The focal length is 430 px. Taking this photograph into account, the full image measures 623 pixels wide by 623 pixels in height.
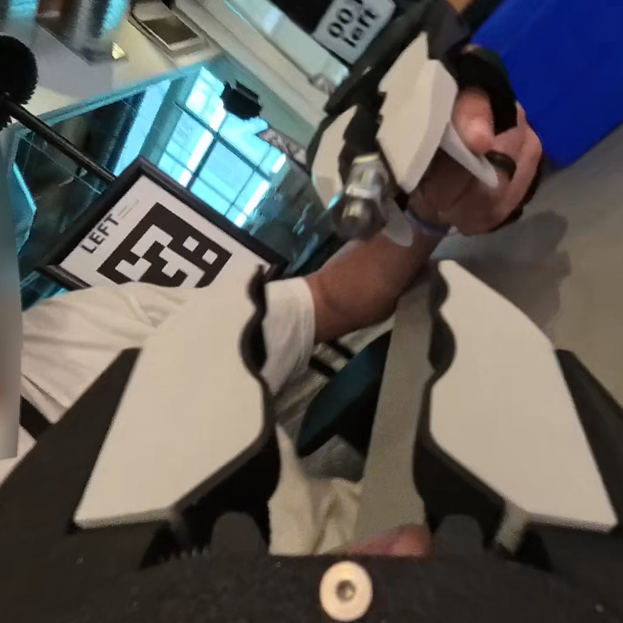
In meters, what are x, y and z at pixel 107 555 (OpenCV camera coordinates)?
(-0.026, 0.032, 0.060)

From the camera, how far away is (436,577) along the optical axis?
0.166 ft

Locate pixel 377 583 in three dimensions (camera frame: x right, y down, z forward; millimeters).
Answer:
(8, 32, 51)

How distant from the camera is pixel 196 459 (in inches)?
2.80

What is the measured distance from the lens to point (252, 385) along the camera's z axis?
8.3 centimetres

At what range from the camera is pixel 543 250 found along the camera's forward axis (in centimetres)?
27.4

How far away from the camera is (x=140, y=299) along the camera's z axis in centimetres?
50.4

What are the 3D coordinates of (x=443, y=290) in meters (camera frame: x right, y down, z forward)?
(0.037, -0.006, 0.114)

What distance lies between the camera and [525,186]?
225mm

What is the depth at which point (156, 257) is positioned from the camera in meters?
0.732

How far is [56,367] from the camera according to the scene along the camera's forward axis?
432mm

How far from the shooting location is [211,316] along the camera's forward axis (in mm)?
103
